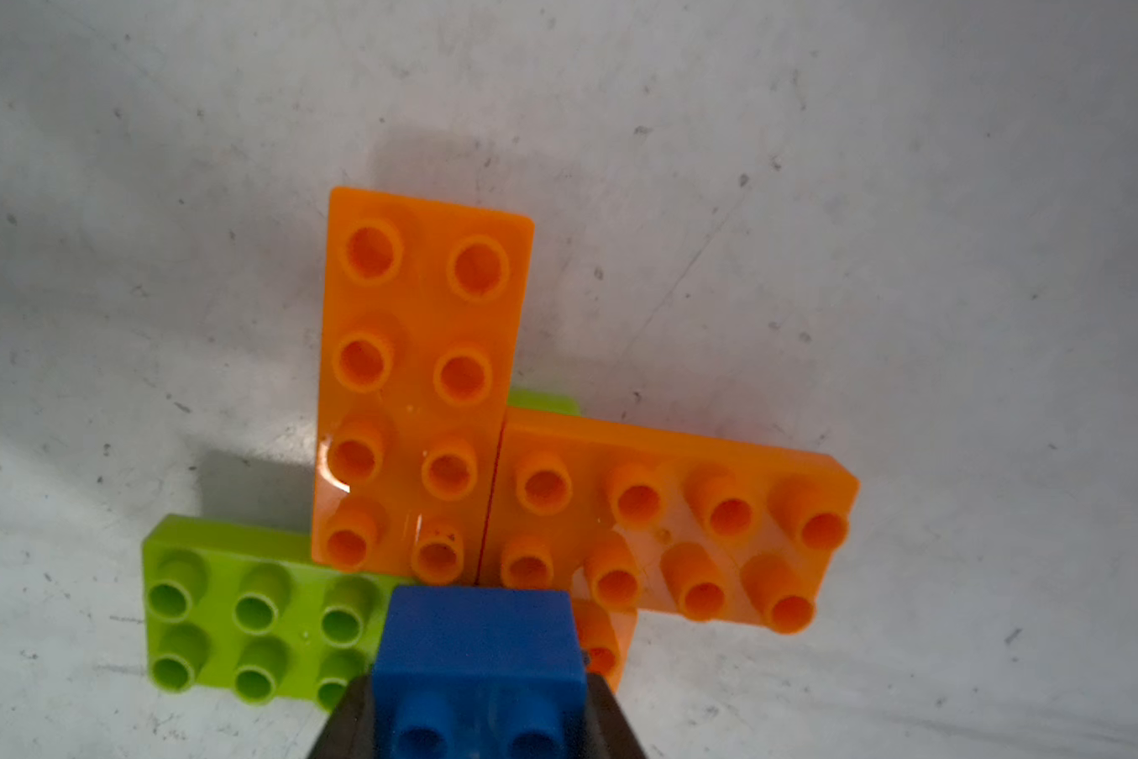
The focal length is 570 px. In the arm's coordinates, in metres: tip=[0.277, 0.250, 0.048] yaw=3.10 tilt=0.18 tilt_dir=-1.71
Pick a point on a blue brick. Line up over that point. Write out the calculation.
Blue brick: at (478, 641)
Where the gripper would land: (489, 709)
Error right in the image ≈ -0.002 m
Error up in the image ≈ 0.016 m
Image right, in the arm's axes = (cos(yaw), sin(yaw)) = (cos(3.10), sin(3.10)) = (-0.999, 0.042)
Image up, in the arm's axes = (-sin(yaw), cos(yaw)) = (-0.042, -0.999)
Move = error right × image right + error up × image up = -0.002 × (-0.999, 0.042) + 0.016 × (-0.042, -0.999) = (0.001, -0.016) m
Target = tip + move = (0.277, 0.250) + (0.001, -0.016) = (0.278, 0.234) m
Distance to move = √(0.001² + (-0.016)²) = 0.016 m
Lined up before moving (within 0.02 m)? 0.016 < 0.02, so yes
